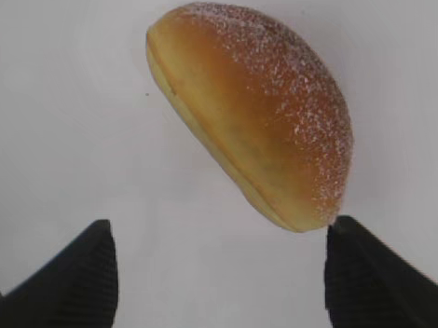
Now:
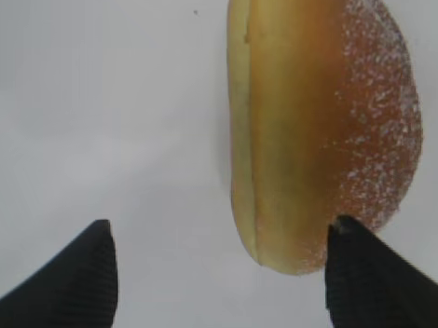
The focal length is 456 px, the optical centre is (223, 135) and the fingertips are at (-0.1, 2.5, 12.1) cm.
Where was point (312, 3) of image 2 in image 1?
[196, 44]
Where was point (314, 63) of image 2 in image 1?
[221, 79]
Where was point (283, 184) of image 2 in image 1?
[263, 166]
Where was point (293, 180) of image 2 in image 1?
[265, 159]
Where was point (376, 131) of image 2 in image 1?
[290, 93]
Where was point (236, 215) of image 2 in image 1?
[258, 207]
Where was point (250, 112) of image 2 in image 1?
[208, 134]
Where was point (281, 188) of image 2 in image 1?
[264, 169]
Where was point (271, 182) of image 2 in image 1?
[254, 169]
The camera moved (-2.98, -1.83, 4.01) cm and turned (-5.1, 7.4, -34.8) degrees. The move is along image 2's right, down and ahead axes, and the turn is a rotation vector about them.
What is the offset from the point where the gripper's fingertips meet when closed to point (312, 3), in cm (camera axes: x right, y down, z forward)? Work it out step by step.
Match in image 1: (196, 44)
Lens distortion: small
Without the rotation = (196, 44) rotated by (5.1, -7.4, 34.8) degrees = (210, -14)
Shift in x = 210 - 312 = -102 px
Pixels from centre = 210 - 223 = -13 px
Depth = (focal length × move right - pixels from centre × move ahead) / shift = (456 × (-2.98) - (-13) × 4.01) / (-102) = (-1358.88 - (-52.13)) / (-102) = -1306.75 / (-102) = 12.8 cm
Right of the camera = (x - centre x) × depth / focal length = (312 - 223) × 12.8 / 456 = 2.5 cm
Down from the camera = (y - centre y) × depth / focal length = (3 - 135) × 12.8 / 456 = -3.7 cm
Offset = (right, down, depth) - fingertips = (2.5, -3.7, 12.8) - (-0.1, 2.5, 12.1) = (2.6, -6.2, 0.7) cm
If I closed now, would that point be between the fingertips? no
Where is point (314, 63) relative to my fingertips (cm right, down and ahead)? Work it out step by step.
Match in image 1: (221, 79)
Lens distortion: small
Without the rotation = (221, 79) rotated by (5.1, -7.4, 34.8) degrees = (210, 31)
Shift in x = 210 - 314 = -104 px
Pixels from centre = 210 - 223 = -13 px
Depth = (focal length × move right - pixels from centre × move ahead) / shift = (456 × (-2.98) - (-13) × 4.01) / (-104) = (-1358.88 - (-52.13)) / (-104) = -1306.75 / (-104) = 12.6 cm
Right of the camera = (x - centre x) × depth / focal length = (314 - 223) × 12.6 / 456 = 2.5 cm
Down from the camera = (y - centre y) × depth / focal length = (63 - 135) × 12.6 / 456 = -2.0 cm
Offset = (right, down, depth) - fingertips = (2.5, -2.0, 12.6) - (-0.1, 2.5, 12.1) = (2.6, -4.5, 0.5) cm
If I closed now, would that point be between the fingertips? no
